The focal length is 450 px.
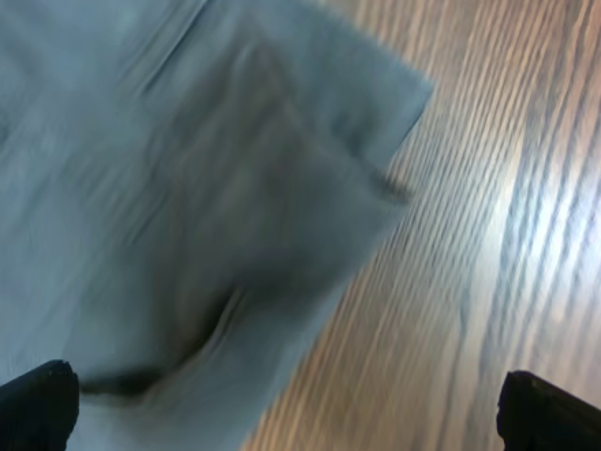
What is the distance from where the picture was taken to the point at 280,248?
0.608 ft

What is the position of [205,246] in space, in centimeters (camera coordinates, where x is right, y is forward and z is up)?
(-4.0, 18.5, -0.9)

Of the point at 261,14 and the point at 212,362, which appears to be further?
the point at 212,362

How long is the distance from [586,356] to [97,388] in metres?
0.224

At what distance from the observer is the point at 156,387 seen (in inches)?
7.86

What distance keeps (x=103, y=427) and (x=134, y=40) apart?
17.2 centimetres

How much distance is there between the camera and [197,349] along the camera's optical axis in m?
0.196

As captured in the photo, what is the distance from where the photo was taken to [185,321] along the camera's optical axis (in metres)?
0.193

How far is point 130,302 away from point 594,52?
0.211m

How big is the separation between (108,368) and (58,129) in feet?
0.348

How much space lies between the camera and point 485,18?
0.544 ft

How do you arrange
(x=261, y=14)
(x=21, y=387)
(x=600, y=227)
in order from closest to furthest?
1. (x=21, y=387)
2. (x=261, y=14)
3. (x=600, y=227)

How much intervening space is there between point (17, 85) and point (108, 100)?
0.035m

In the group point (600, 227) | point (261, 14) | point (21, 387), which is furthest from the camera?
point (600, 227)

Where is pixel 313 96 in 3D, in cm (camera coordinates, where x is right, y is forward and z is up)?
(0.5, 17.1, 5.0)

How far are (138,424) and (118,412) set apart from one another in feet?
0.036

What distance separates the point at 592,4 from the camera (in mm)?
165

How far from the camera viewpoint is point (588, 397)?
0.678 ft

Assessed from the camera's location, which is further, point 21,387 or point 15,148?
point 15,148

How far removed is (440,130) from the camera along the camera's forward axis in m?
0.175

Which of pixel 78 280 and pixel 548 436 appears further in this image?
pixel 78 280

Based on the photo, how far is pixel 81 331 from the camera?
193mm

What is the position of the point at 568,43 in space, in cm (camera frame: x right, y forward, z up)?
(10.1, 16.8, 6.9)
